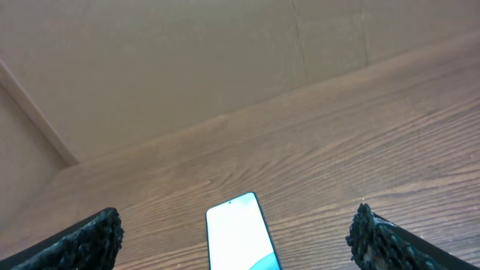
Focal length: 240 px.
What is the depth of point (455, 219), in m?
0.229
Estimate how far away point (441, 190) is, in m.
0.258
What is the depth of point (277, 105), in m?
0.569
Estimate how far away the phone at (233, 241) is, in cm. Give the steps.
Physical span ≈ 7.3 cm
Endpoints: (208, 250), (267, 230)
Span in the image = √((267 − 208)² + (250 − 230)²) = 62 px
Depth = focal length × physical span / span in the image = 240 × 7.3 / 62 = 28.3 cm
